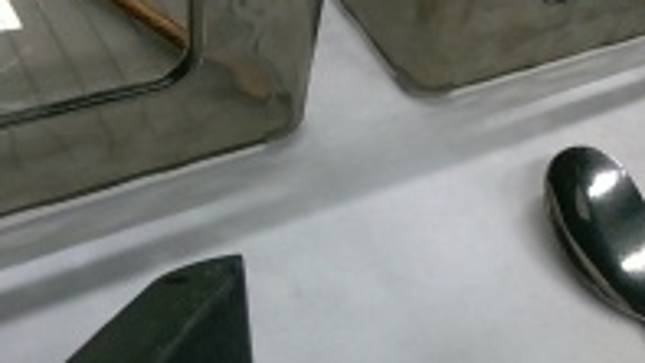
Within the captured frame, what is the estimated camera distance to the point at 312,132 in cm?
20.5

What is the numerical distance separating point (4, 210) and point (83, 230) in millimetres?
16

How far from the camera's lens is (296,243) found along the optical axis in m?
0.181

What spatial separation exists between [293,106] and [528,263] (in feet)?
0.247

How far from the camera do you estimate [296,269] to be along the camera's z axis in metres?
0.176

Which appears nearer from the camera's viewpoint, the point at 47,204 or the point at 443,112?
the point at 47,204

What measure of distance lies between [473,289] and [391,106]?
0.065 metres

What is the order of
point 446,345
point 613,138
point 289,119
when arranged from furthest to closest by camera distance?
1. point 613,138
2. point 289,119
3. point 446,345

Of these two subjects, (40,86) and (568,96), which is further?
(568,96)

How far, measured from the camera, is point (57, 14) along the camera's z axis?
21.5 centimetres

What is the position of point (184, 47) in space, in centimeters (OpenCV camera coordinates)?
(-2.8, -2.8, 16.0)

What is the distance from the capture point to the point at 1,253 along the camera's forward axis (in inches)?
6.66

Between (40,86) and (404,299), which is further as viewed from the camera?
(40,86)

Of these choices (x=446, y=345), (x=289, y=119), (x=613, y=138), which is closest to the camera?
(x=446, y=345)

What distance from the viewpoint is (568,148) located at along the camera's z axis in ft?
0.643

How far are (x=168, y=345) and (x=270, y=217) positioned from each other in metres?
0.107

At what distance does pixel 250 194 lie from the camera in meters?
0.188

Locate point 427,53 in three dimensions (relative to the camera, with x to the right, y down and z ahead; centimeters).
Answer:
(3.1, -3.7, 20.6)

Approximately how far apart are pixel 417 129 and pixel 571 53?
0.227 ft

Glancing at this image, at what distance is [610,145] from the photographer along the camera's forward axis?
21.9 cm

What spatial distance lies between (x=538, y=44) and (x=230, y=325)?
16.3 centimetres

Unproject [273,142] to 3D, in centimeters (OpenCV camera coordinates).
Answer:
(-1.2, -1.0, 20.0)

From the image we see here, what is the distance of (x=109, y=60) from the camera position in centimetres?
20.7
